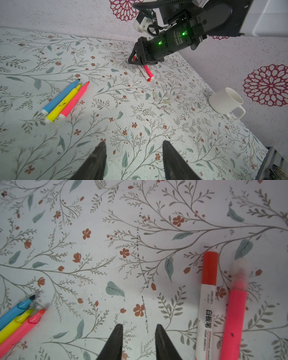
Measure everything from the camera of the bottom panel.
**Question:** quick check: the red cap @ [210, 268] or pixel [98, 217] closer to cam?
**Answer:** the red cap @ [210, 268]

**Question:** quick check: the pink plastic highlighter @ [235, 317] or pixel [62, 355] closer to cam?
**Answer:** the pink plastic highlighter @ [235, 317]

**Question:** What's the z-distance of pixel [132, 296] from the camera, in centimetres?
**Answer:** 15.6 centimetres

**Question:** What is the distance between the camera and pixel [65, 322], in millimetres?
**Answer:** 163 millimetres

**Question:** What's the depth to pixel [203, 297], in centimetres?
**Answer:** 14.2 centimetres

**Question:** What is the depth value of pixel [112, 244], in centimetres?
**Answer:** 16.8 centimetres

